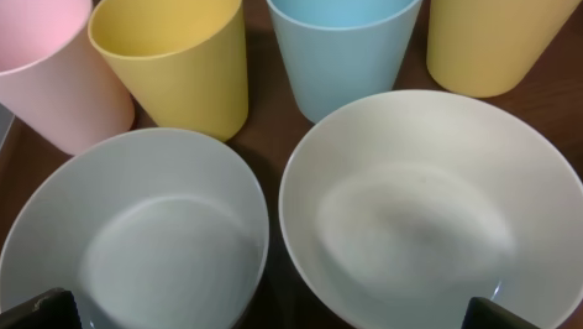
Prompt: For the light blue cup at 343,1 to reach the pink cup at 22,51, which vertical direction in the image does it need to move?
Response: Down

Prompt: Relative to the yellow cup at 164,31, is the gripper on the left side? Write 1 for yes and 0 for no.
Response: 0

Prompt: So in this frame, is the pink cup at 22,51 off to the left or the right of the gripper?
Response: Left

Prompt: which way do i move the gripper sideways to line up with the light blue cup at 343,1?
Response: Right

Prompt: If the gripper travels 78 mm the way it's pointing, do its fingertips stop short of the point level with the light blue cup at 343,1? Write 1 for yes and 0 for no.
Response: 1

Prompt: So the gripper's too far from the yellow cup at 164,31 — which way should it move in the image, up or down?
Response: Up

